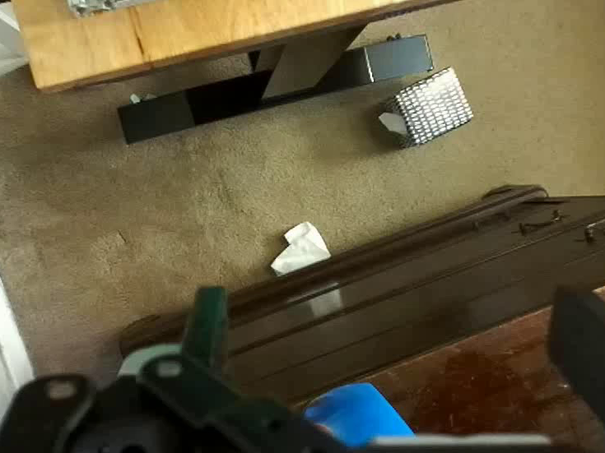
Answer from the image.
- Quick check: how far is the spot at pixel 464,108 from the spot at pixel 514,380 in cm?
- 81.6 cm
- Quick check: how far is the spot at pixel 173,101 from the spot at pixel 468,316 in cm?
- 77.4 cm
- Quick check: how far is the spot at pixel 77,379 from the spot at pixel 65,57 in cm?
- 53.9 cm
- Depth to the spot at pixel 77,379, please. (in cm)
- 10.9 cm
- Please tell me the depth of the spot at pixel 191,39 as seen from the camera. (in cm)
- 58.6 cm
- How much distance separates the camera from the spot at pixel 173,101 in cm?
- 120.8 cm
